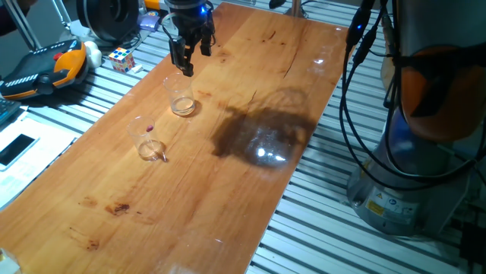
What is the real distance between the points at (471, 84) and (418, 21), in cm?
10.7
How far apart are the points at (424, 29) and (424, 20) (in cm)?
1.2
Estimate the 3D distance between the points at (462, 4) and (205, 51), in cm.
56.4
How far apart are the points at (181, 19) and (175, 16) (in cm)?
1.3
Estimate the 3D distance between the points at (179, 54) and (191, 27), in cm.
6.0
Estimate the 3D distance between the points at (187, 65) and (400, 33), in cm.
45.1
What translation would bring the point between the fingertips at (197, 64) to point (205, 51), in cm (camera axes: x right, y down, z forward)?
1.6, -3.6, 2.0
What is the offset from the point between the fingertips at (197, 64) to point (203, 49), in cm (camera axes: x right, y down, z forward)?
1.3, -4.1, 1.6
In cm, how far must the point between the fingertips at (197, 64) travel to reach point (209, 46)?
5.1
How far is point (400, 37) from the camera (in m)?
0.50
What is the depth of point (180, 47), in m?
0.73
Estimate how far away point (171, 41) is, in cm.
73.1
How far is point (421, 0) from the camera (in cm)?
44.8
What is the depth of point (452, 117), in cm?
47.9
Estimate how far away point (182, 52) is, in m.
0.74
